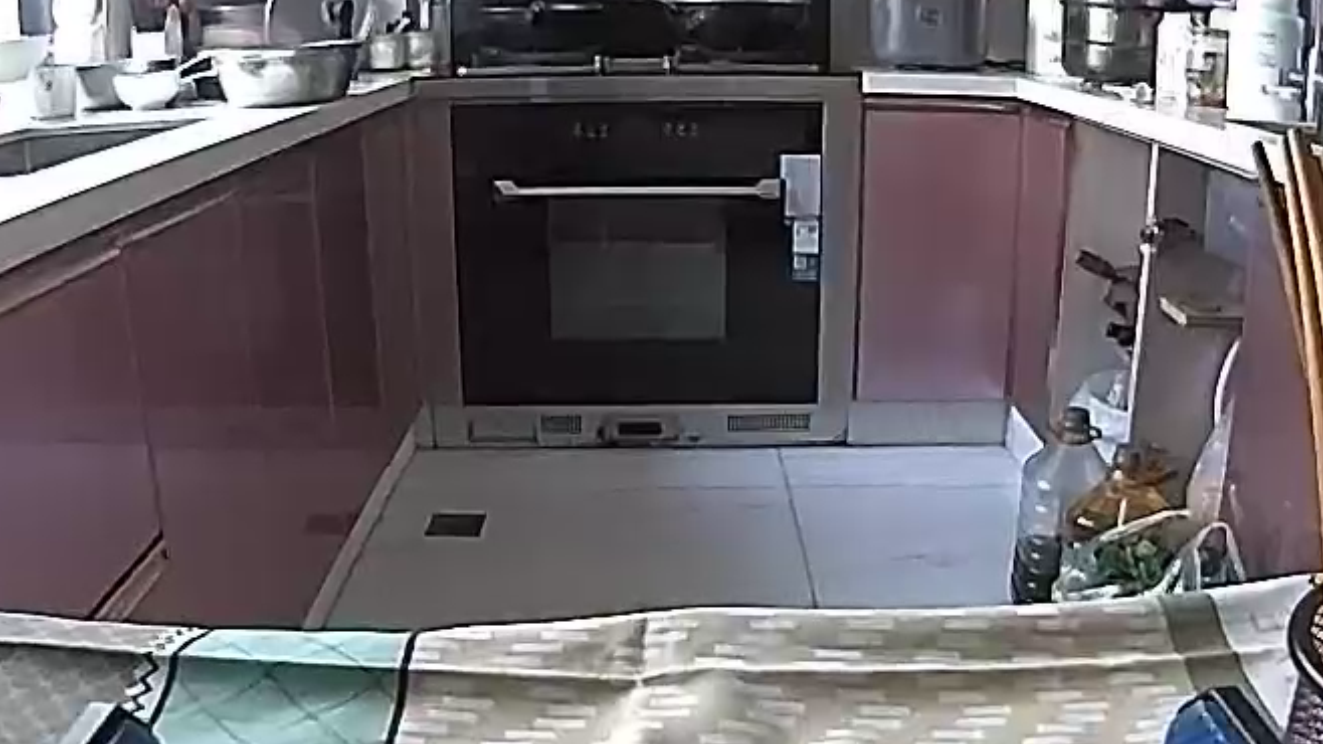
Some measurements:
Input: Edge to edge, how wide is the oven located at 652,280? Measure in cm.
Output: 82 cm.
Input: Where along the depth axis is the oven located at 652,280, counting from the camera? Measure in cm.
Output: 256 cm.
